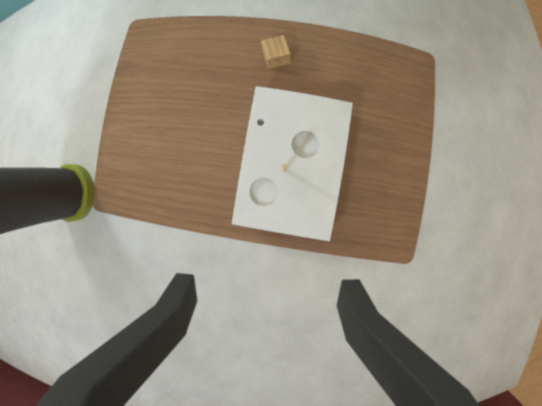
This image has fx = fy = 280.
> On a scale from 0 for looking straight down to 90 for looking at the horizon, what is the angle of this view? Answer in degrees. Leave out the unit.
5
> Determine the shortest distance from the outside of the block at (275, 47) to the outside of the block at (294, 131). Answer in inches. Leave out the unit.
1.7
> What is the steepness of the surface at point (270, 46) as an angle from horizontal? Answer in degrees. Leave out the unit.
0
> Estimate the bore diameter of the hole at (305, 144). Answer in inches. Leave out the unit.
1.2
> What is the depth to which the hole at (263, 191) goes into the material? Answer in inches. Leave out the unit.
0.2
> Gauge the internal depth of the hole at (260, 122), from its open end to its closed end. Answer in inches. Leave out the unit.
0.4
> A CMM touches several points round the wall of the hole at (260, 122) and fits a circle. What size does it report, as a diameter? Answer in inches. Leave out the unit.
0.3
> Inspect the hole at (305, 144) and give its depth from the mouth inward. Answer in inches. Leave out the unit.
0.4
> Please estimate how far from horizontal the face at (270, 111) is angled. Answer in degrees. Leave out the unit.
0
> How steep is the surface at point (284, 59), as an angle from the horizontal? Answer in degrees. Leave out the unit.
89
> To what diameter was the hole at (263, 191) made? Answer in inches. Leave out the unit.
1.2
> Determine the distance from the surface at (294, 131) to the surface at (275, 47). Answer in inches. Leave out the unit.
4.6
